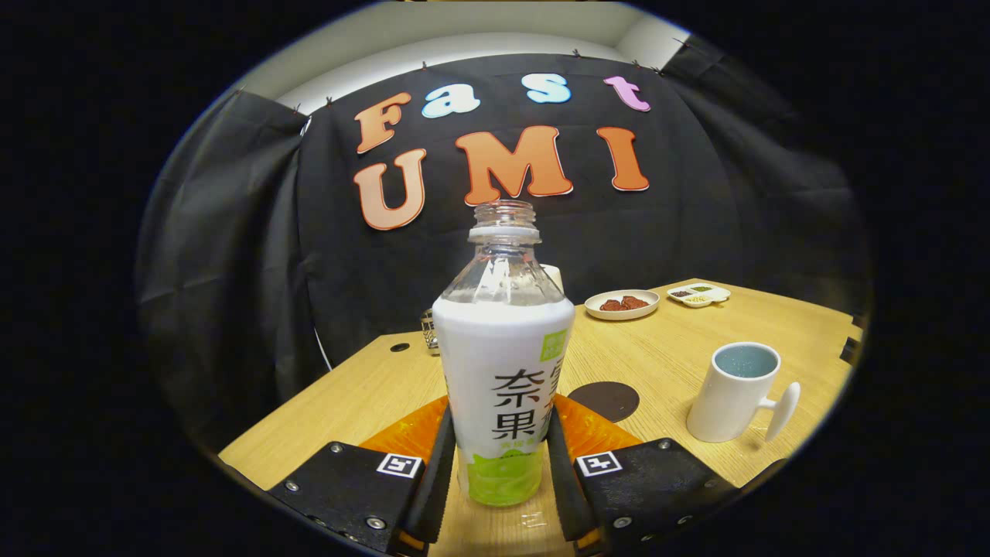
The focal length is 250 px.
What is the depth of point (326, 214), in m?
0.736
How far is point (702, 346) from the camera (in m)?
0.314
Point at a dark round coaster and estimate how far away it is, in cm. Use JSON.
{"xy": [609, 397], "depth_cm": 26.2}
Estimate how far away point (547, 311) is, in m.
0.087
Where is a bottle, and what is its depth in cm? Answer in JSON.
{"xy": [503, 310], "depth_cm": 8.4}
